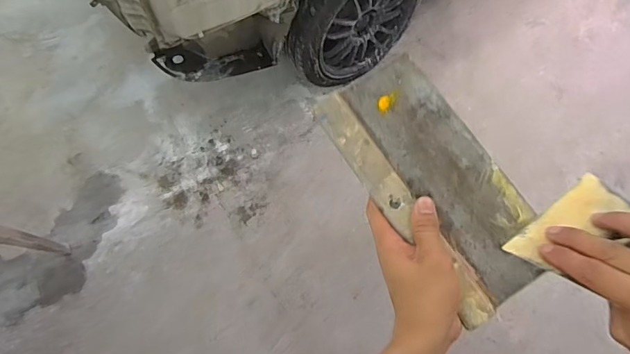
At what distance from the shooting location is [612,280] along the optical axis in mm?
316

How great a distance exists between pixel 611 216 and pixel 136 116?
1808mm

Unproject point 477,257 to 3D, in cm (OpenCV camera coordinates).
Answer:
(14.9, 7.4, 38.7)

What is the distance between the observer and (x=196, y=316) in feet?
4.913

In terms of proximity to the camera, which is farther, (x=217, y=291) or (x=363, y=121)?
(x=217, y=291)

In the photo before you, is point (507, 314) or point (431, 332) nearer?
point (431, 332)

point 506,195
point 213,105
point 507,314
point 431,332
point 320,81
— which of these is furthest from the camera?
point 213,105

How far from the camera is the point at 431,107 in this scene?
0.417 meters

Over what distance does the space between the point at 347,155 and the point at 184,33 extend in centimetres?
105.0

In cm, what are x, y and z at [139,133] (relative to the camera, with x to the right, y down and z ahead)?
(-75.1, -18.5, 180.8)

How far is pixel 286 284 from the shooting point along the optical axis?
154.0 centimetres

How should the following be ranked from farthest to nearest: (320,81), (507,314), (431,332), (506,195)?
(320,81) → (507,314) → (506,195) → (431,332)

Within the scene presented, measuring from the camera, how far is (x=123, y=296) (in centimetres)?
152.0

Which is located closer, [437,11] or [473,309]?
[473,309]

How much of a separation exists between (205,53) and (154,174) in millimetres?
542

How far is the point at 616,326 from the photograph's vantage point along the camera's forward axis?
0.329m

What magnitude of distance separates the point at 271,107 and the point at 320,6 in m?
0.564

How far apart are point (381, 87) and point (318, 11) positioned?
3.641 feet

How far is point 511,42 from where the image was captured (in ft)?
6.706

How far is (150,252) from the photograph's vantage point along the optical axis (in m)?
1.596

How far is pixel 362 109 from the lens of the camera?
0.419 metres

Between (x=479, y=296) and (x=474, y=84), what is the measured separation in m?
1.720

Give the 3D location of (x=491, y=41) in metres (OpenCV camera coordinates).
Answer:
(0.846, -0.647, 2.030)
